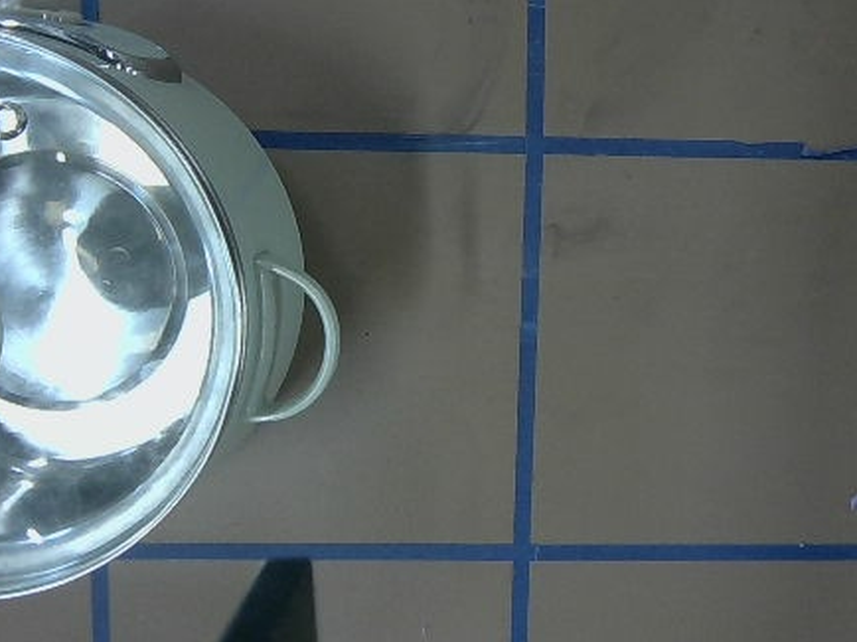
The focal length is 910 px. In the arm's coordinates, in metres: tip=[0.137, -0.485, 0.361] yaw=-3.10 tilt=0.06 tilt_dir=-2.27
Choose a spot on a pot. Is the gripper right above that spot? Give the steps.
Pot: pixel (99, 287)
Going straight down, the gripper lands at: (518, 302)
Gap right in the image ~ -0.195 m
Gap up in the image ~ 0.023 m
Image right, in the arm's axes = (cos(yaw), sin(yaw)) = (cos(-3.10), sin(-3.10)) = (-0.999, -0.042)
Image up, in the arm's axes = (-sin(yaw), cos(yaw)) = (0.042, -0.999)
Move = gap right * image right + gap up * image up = -0.195 * (-0.999, -0.042) + 0.023 * (0.042, -0.999) = (0.196, -0.015) m
Target = tip + move = (0.137, -0.485) + (0.196, -0.015) = (0.333, -0.500) m
Distance to move = sqrt(0.196**2 + (-0.015)**2) = 0.197 m
Lined up (within 0.02 m)? 0.197 >= 0.02, so no
